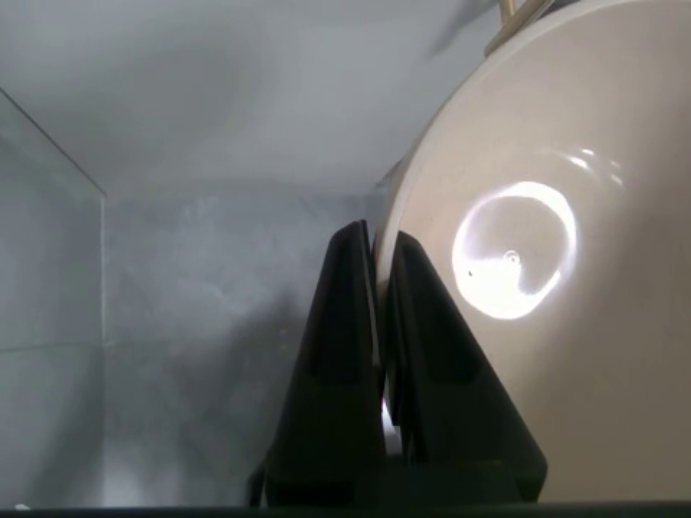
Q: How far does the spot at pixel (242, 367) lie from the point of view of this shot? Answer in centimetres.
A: 79.5 centimetres.
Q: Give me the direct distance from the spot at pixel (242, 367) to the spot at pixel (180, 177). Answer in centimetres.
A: 33.6 centimetres.
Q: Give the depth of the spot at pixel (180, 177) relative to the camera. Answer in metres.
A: 0.644 metres.
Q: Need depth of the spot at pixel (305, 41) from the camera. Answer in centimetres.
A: 35.0 centimetres.
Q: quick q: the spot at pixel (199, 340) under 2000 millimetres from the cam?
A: Yes.
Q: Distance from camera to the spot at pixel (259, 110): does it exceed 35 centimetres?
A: Yes.
